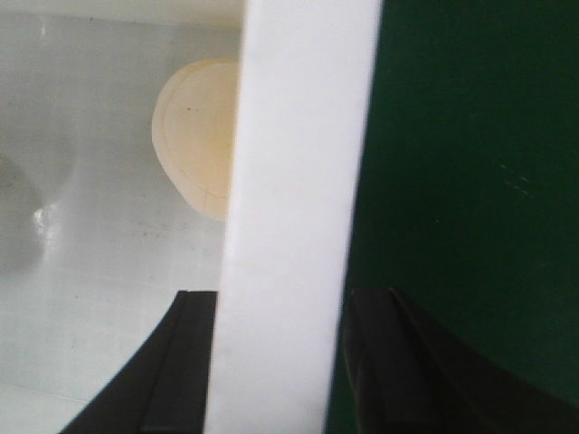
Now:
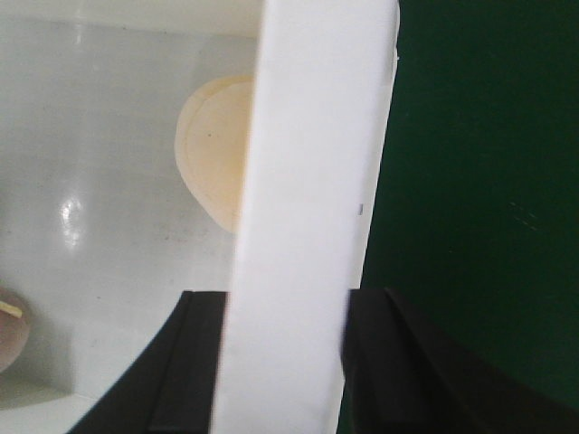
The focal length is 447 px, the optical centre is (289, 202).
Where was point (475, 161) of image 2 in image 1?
[468, 125]
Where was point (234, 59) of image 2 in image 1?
[201, 21]
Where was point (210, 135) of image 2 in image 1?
[176, 112]
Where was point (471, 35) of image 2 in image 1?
out of view
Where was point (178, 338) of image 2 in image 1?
on the gripper
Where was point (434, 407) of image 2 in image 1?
on the gripper
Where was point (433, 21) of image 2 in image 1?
out of view
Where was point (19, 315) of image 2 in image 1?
out of view
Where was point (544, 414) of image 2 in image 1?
on the gripper
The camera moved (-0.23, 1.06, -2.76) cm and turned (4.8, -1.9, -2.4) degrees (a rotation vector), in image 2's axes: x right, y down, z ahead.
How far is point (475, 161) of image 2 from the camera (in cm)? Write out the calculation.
In image 1: (468, 125)
Lens distortion: small
Without the rotation = (468, 125) rotated by (-4.8, 1.9, 2.4) degrees = (486, 170)
Shift in x = 486 - 475 = 11 px
Pixels from centre = 486 - 289 = 197 px
Depth = (focal length * move right - pixels from centre * move ahead) / shift = (447 * (-0.23) - 197 * (-2.76)) / 11 = (-102.81 - (-543.72)) / 11 = 440.91 / 11 = 40.1 cm
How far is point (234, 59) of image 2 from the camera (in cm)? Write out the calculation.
In image 1: (201, 21)
Lens distortion: small
Without the rotation = (201, 21) rotated by (-4.8, 1.9, 2.4) degrees = (225, 61)
Shift in x = 225 - 234 = -9 px, too small to triangulate
Estimated depth: about 30.5 cm
